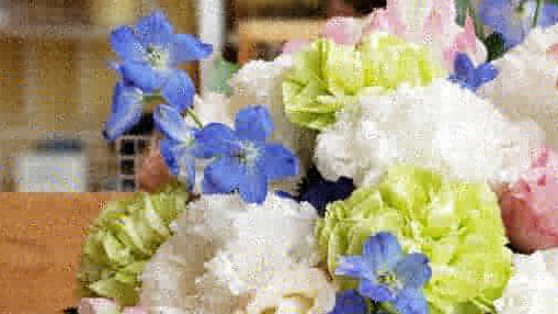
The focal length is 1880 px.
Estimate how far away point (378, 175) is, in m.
0.712
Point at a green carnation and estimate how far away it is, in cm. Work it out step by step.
Position in the image: (433, 235)
Edges: (350, 194), (507, 282)
Size in pixels = sqrt((507 - 350)^2 + (282 - 194)^2) = 180 px
Real size: about 6.6 cm
Depth = focal length * real size / size in pixels = 1880 * 6.6 / 180 = 68.9 cm
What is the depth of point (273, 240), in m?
0.714
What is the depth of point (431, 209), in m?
0.689
